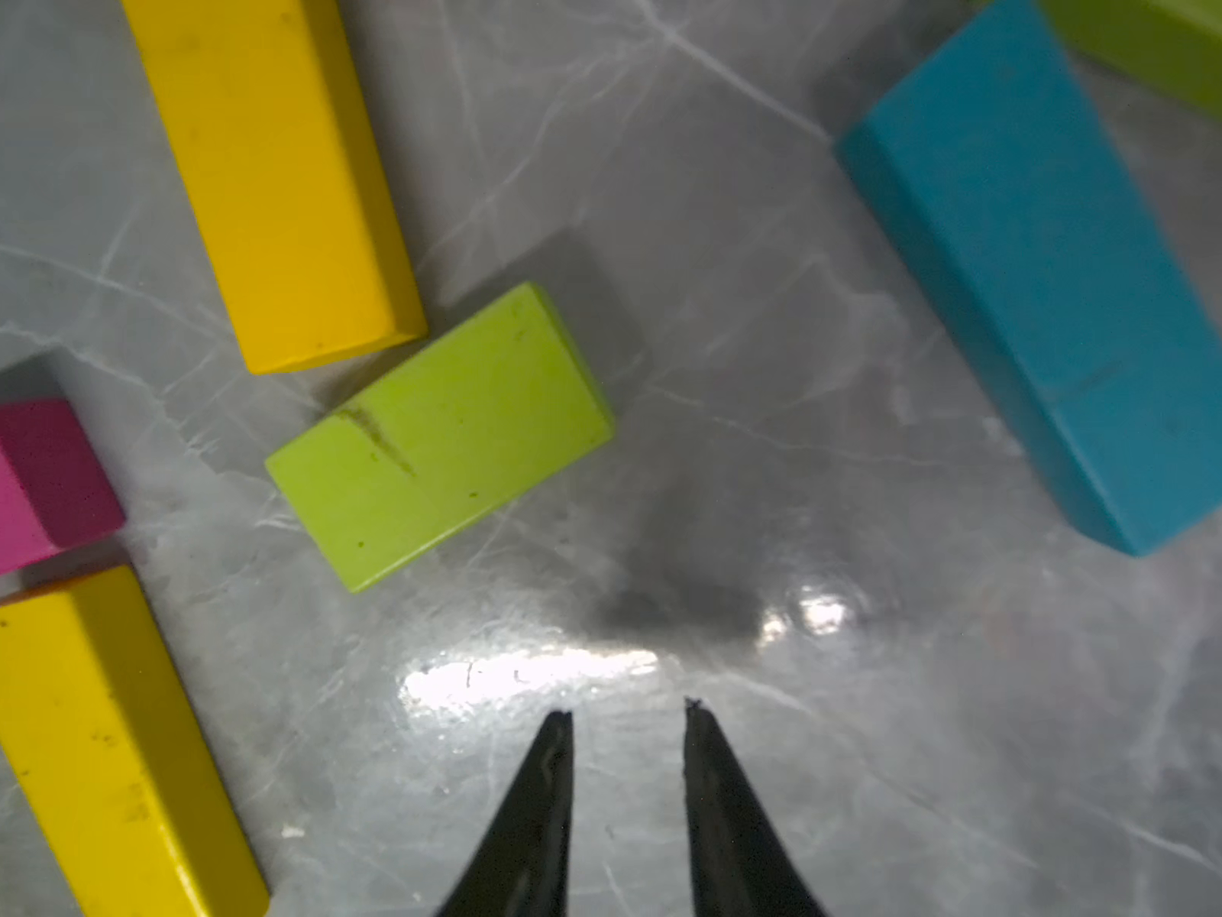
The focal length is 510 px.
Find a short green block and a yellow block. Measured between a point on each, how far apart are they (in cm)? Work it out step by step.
Short green block: pixel (442, 438), depth ~ 9.4 cm
Yellow block: pixel (278, 175), depth ~ 8.7 cm
Difference in the image plane ~ 4.9 cm
Depth difference = 9.4 - 8.7 = 0.7 cm
Straight-line distance = sqrt(difference in the image plane**2 + depth difference**2) = sqrt(4.9**2 + 0.7**2) = 4.9 cm
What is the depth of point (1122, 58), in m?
0.089
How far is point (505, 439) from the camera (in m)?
0.094
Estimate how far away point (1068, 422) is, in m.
0.090
